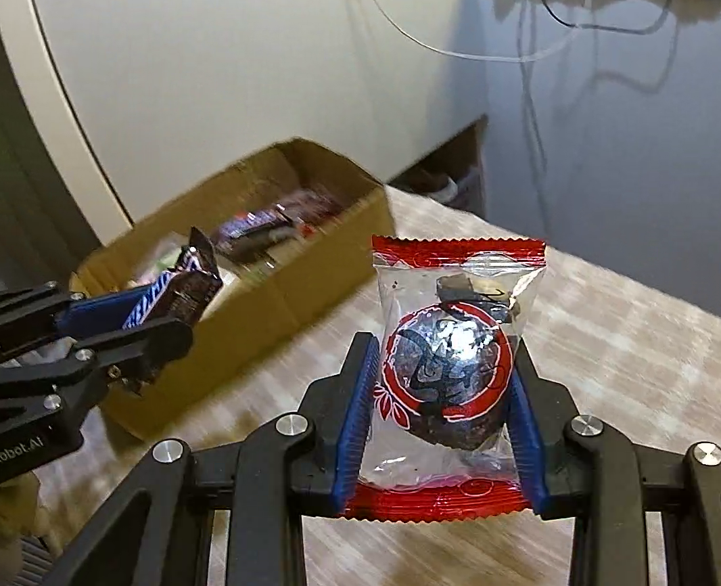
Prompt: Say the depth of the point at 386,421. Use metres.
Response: approx. 0.105 m

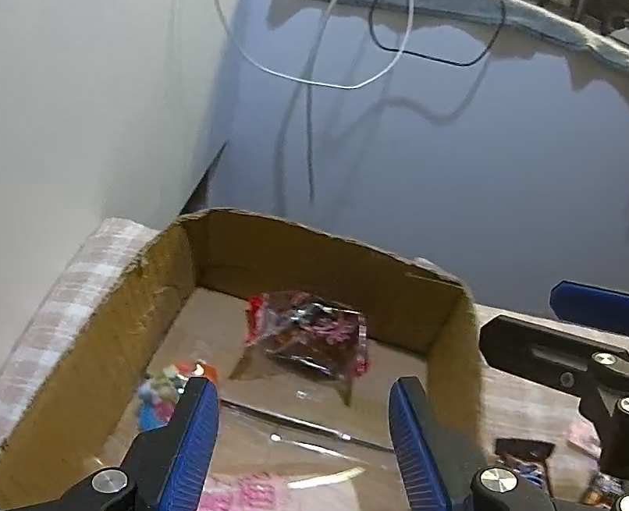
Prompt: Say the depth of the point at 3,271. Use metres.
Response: approx. 0.224 m

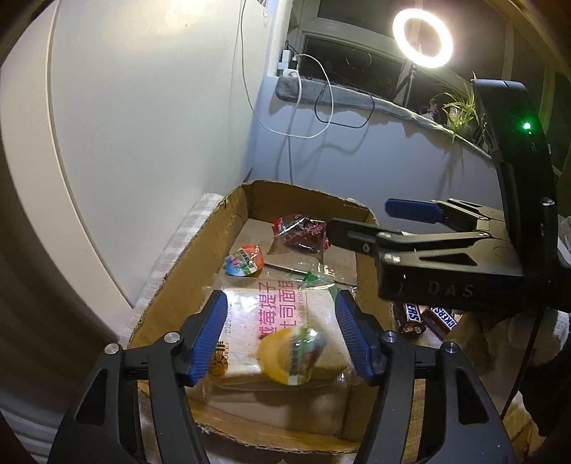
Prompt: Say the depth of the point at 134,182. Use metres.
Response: approx. 0.171 m

